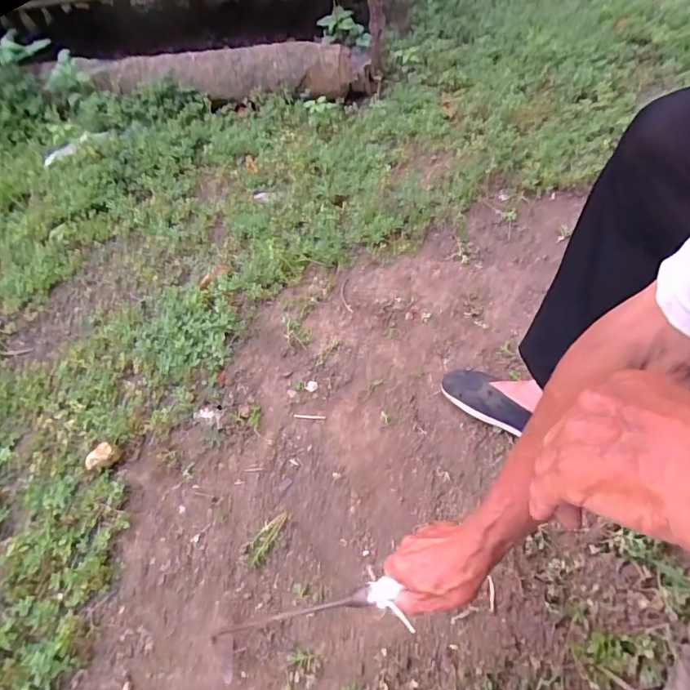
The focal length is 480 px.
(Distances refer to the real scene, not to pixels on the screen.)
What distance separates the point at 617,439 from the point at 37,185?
5.339 feet

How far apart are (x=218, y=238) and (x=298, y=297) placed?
1.060 feet

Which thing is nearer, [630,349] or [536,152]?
[630,349]

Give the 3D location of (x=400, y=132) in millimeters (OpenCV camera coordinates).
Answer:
(161, -615, 1383)

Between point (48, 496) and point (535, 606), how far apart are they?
74.2cm

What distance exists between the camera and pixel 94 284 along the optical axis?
3.724 ft

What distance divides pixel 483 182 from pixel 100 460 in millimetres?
1069

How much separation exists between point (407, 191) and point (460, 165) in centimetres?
24.2

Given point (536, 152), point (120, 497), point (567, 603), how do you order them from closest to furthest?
point (567, 603), point (120, 497), point (536, 152)

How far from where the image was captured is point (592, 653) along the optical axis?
0.543 m

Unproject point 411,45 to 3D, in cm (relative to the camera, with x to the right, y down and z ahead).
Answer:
(23.4, -104.6, 166.4)

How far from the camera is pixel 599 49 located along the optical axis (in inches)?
59.56

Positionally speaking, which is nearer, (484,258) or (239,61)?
(484,258)

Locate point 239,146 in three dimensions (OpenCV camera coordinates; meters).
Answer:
(-0.318, -0.599, 1.440)

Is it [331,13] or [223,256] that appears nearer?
[223,256]

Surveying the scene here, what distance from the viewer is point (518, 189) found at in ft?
3.994

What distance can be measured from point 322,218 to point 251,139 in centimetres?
52.2

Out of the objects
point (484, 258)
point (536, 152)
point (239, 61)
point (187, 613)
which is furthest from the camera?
point (239, 61)

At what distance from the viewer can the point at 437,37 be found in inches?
66.77

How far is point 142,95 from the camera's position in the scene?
160.0 centimetres

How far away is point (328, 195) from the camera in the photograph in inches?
47.41

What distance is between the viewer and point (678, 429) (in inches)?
7.83

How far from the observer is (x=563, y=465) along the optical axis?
24.0 centimetres
